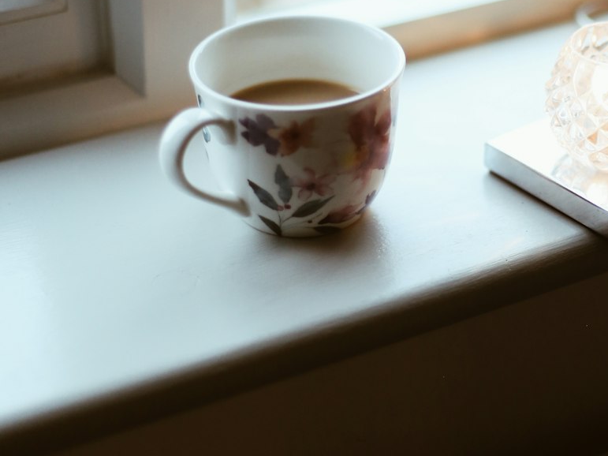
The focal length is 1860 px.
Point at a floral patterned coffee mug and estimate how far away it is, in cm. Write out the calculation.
Location: (292, 136)
Opposite edges: (188, 192), (400, 48)
Size in the image = √((400 - 188)² + (192 - 48)²) = 256 px
Physical size ≈ 11.8 cm
Distance from the camera = focal length · physical size / size in the image = 1860 · 11.8 / 256 = 85.7 cm
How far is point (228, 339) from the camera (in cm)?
80.4
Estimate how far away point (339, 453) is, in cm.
87.2
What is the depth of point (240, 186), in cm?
85.3
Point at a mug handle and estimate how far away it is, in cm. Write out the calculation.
Location: (179, 150)
Opposite edges: (177, 116), (217, 206)
Size in the image = √((217 - 177)² + (206 - 116)²) = 98 px
Physical size ≈ 4.4 cm
Distance from the camera = focal length · physical size / size in the image = 1860 · 4.4 / 98 = 83.5 cm
